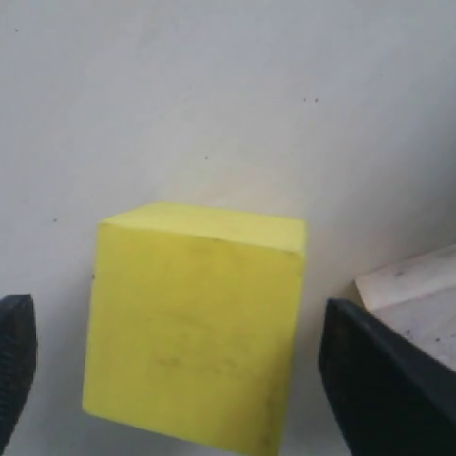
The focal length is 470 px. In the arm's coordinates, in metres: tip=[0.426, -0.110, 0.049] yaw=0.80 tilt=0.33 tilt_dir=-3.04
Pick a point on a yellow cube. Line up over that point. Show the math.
Yellow cube: at (196, 292)
Where the gripper would land: (191, 321)
Error right in the picture: about 0.001 m
Error up in the picture: about 0.008 m
Picture right, in the arm's axes = (cos(yaw), sin(yaw)) = (cos(0.80), sin(0.80)) = (0.697, 0.717)
Picture up, in the arm's axes = (-sin(yaw), cos(yaw)) = (-0.717, 0.697)
Move = error right * picture right + error up * picture up = 0.001 * (0.697, 0.717) + 0.008 * (-0.717, 0.697) = (-0.005, 0.006) m
Goal = tip + move = (0.426, -0.110) + (-0.005, 0.006) = (0.421, -0.104) m
Length of the move = sqrt((-0.005)^2 + 0.006^2) = 0.008 m
Lined up before moving (within 0.02 m)? 0.008 < 0.02, so yes
